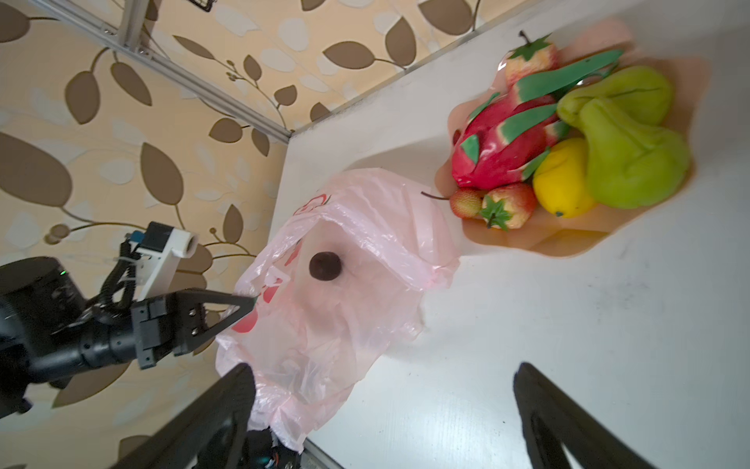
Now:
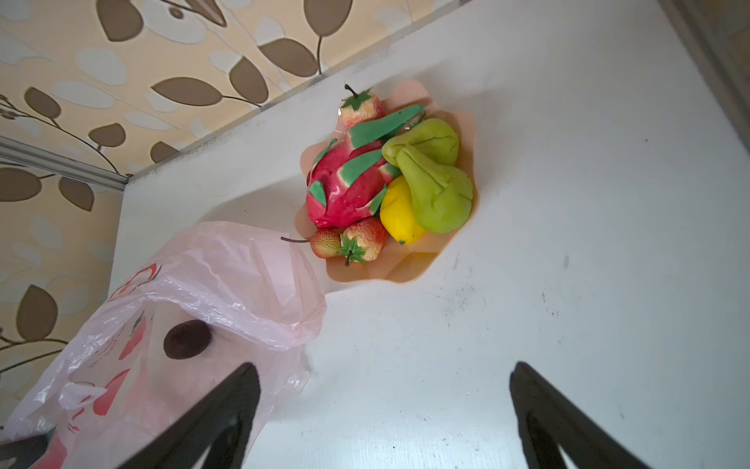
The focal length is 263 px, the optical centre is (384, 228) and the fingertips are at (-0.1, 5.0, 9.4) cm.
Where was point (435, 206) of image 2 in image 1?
[630, 172]
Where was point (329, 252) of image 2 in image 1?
[469, 212]
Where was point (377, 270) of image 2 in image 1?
[519, 240]
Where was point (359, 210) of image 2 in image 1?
[510, 173]
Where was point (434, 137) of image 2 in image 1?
[637, 89]
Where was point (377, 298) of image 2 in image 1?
[512, 269]
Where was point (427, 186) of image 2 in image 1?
[621, 146]
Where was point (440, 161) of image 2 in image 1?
[640, 119]
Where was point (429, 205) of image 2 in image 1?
[619, 170]
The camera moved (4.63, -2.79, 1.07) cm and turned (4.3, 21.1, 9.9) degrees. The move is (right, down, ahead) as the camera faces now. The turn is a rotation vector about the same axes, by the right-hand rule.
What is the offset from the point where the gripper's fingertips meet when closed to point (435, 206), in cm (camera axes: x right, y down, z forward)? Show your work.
Same point in image 1: (630, 172)
Lens distortion: small
Without the rotation = (630, 172) rotated by (-4.3, -21.1, -9.9) degrees = (480, 177)
Parallax in x = 480 - 435 = 45 px
Pixels from centre = 480 - 384 = 96 px
Depth = (focal length * move right - pixels from centre * move ahead) / parallax = (263 * 4.63 - 96 * 1.07) / 45 = (1217.69 - 102.72) / 45 = 1114.97 / 45 = 24.8 cm
Right of the camera = (x - centre x) * depth / focal length = (435 - 384) * 24.8 / 263 = 4.8 cm
Down from the camera = (y - centre y) * depth / focal length = (206 - 228) * 24.8 / 263 = -2.1 cm
Offset = (right, down, depth) - fingertips = (4.8, -2.1, 24.8) - (-0.1, 5.0, 9.4) = (4.9, -7.1, 15.4) cm
Between the fingers? no
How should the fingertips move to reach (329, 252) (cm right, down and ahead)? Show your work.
Same point in image 1: (469, 212)
Lens distortion: small
Without the rotation = (469, 212) rotated by (-4.3, -21.1, -9.9) degrees = (368, 227)
Parallax in x = 368 - 329 = 39 px
Pixels from centre = 368 - 384 = -16 px
Depth = (focal length * move right - pixels from centre * move ahead) / parallax = (263 * 4.63 - (-16) * 1.07) / 39 = (1217.69 - (-17.12)) / 39 = 1234.81 / 39 = 31.7 cm
Right of the camera ≈ -6.7 cm
Down from the camera ≈ 2.7 cm
Offset = (right, down, depth) - fingertips = (-6.7, 2.7, 31.7) - (-0.1, 5.0, 9.4) = (-6.6, -2.3, 22.3) cm
Between the fingers? no
